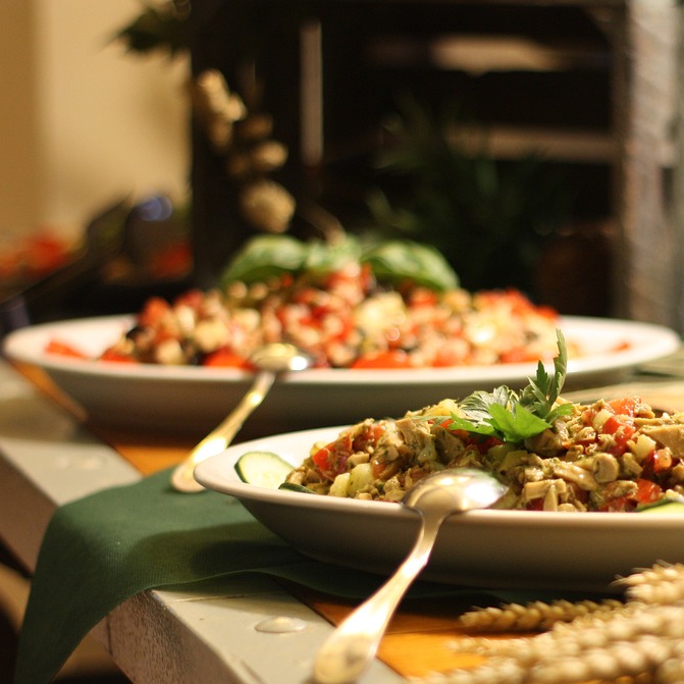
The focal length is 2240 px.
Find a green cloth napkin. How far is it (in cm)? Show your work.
Location: (154, 557)
Endpoints: (33, 587), (537, 595)
Size in pixels = sqrt((537 - 33)^2 + (595 - 587)^2) = 504 px
Real size ≈ 26.0 cm
Depth = focal length * real size / size in pixels = 2240 * 26.0 / 504 = 115.6 cm
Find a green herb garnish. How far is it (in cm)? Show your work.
Location: (335, 259)
Endpoints: (233, 259), (450, 266)
Size in pixels = sqrt((450 - 233)^2 + (266 - 259)^2) = 217 px
Real size ≈ 15.9 cm
Depth = focal length * real size / size in pixels = 2240 * 15.9 / 217 = 164.1 cm
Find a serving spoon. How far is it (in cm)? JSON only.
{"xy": [387, 595], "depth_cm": 96.3}
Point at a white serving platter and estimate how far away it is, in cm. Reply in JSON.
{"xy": [535, 533], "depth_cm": 100.4}
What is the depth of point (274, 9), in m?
2.031
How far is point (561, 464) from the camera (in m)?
1.057
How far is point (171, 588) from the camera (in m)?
1.098
